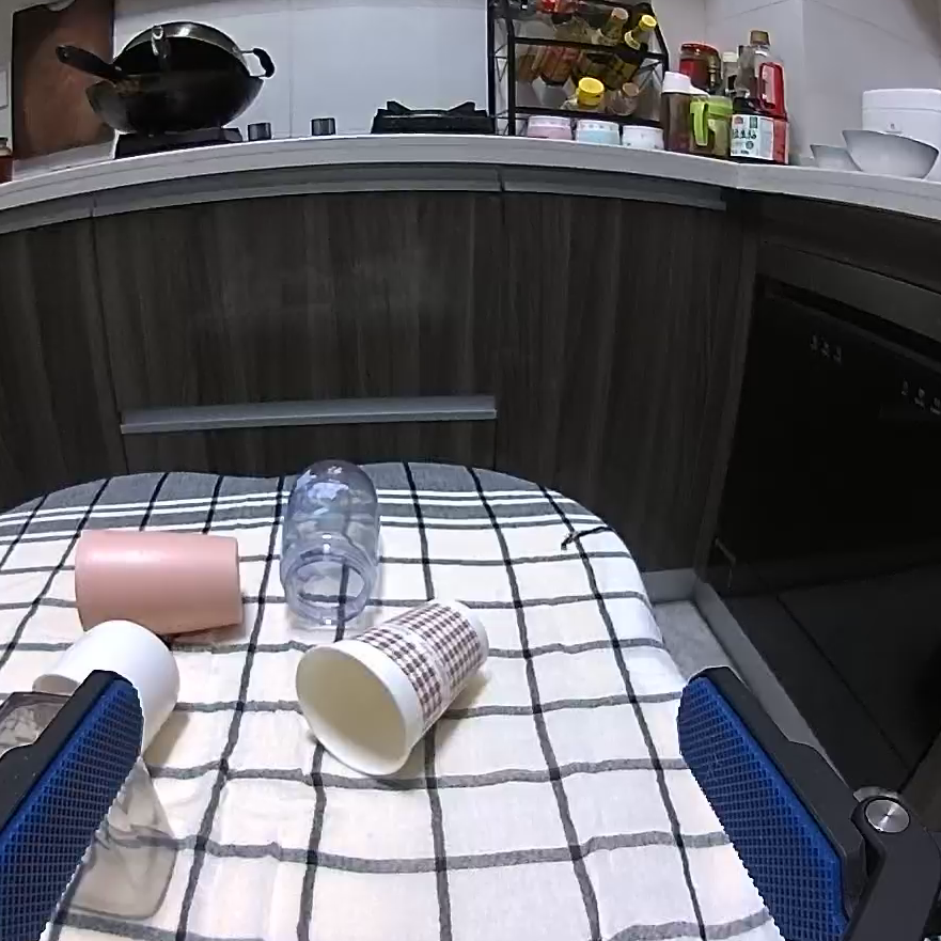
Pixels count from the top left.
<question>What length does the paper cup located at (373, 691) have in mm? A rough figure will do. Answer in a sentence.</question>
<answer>A ruler laid along the paper cup located at (373, 691) would read about 102 mm.</answer>
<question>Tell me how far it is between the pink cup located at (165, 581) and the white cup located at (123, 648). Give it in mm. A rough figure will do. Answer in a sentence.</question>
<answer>distance from the pink cup located at (165, 581) to the white cup located at (123, 648) is roughly 78 mm</answer>
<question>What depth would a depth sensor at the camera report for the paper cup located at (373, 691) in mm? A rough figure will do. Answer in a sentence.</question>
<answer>The depth of the paper cup located at (373, 691) is 304 mm.</answer>
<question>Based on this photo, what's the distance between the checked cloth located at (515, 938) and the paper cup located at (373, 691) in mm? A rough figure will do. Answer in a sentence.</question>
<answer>A string stretched from the checked cloth located at (515, 938) to the paper cup located at (373, 691) would measure 134 mm.</answer>
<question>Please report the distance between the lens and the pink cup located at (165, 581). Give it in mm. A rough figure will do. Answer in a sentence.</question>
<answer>The pink cup located at (165, 581) appears at a camera distance of 387 mm.</answer>
